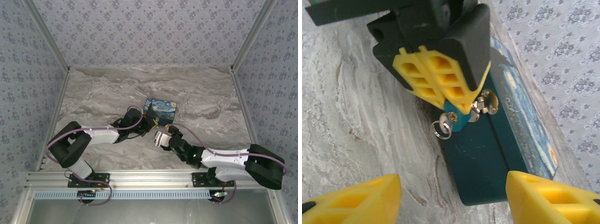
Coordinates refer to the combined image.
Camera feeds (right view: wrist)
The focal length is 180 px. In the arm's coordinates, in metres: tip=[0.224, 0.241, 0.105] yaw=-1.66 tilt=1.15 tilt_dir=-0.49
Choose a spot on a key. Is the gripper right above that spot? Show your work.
Key: pixel (444, 126)
Spot straight below the gripper: (383, 199)
Offset right in the image ≈ 0.006 m
Offset up in the image ≈ 0.040 m
Image right, in the arm's axes = (cos(yaw), sin(yaw)) = (cos(-1.66), sin(-1.66)) = (-0.089, -0.996)
Image up, in the arm's axes = (-sin(yaw), cos(yaw)) = (0.996, -0.089)
Move = offset right · image right + offset up · image up = 0.006 · (-0.089, -0.996) + 0.040 · (0.996, -0.089) = (0.039, -0.010) m
Target = tip + move = (0.224, 0.241) + (0.039, -0.010) = (0.263, 0.231) m
Distance to move = √(0.039² + (-0.010)²) = 0.040 m
Lined up (within 0.02 m)? 0.040 ≥ 0.02, so no
